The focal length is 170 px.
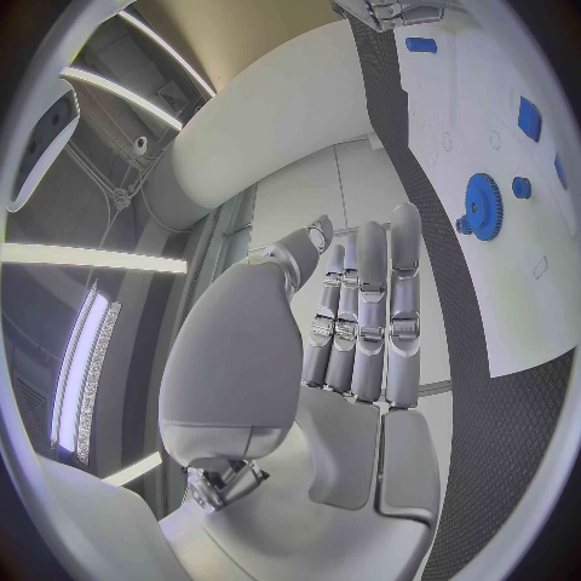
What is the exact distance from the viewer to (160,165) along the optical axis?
1.074 metres

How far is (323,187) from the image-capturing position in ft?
4.065

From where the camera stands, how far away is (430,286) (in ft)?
2.282

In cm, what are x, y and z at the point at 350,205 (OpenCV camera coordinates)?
(41.3, -50.1, 108.7)

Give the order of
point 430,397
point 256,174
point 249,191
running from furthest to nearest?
point 249,191
point 256,174
point 430,397

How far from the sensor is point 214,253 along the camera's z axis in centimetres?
186.8

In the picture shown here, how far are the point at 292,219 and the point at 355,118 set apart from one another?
0.771 meters

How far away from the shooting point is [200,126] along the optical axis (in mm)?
855

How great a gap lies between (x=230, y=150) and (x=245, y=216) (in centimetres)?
108.6

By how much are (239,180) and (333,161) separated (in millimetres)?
852

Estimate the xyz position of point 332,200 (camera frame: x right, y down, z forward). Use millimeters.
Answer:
(296, -557, 1159)

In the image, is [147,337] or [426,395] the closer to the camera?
[426,395]

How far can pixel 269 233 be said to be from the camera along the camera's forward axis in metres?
1.306

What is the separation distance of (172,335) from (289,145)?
4.939ft

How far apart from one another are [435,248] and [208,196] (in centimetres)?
162.8

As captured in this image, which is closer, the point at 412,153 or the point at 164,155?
the point at 412,153

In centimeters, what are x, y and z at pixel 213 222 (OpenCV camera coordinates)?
(-104.0, -72.7, 193.1)

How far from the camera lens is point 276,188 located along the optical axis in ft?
4.866

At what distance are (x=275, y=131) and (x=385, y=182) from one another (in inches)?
33.63

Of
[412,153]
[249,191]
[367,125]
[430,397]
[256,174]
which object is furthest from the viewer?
[249,191]

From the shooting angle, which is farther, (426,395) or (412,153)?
(426,395)

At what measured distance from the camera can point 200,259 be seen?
66.05 inches

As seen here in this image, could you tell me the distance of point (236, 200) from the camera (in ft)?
7.408
